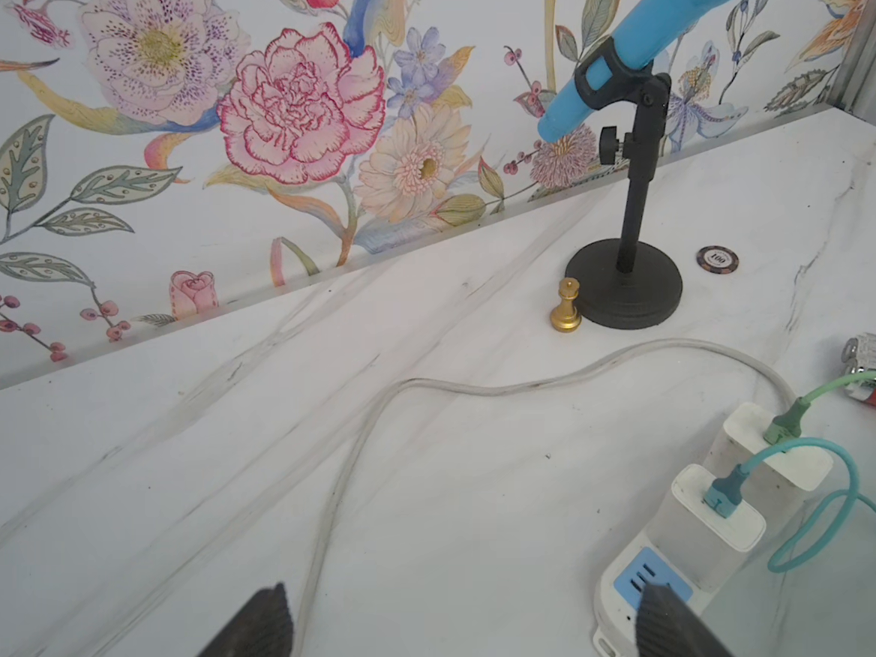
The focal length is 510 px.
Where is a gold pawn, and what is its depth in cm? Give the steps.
Location: (565, 316)
Opposite edges: (565, 277), (565, 332)
Apparent size = 332 − 277 = 55 px
Actual size ≈ 4.9 cm
Depth = focal length × actual size ÷ apparent size = 510 × 4.9 ÷ 55 = 45.4 cm
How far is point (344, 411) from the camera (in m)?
0.431
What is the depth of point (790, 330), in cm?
45.5
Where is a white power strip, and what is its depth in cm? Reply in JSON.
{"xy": [690, 550], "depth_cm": 28.5}
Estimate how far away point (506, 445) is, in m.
0.399
